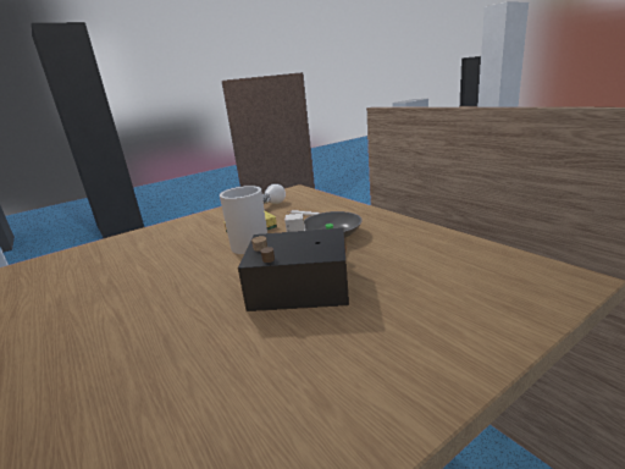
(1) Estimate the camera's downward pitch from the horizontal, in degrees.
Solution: About 22°
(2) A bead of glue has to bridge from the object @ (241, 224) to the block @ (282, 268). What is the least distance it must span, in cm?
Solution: About 8 cm
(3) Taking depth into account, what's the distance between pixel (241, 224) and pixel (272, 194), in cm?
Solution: About 26 cm
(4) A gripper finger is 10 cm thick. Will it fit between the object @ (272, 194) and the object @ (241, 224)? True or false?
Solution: True
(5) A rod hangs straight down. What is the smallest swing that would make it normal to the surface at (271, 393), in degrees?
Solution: About 0°
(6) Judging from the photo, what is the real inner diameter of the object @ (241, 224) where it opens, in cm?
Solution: About 6 cm
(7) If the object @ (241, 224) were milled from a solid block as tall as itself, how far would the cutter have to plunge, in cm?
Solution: About 10 cm
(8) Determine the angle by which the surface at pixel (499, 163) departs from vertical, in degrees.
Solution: About 0°
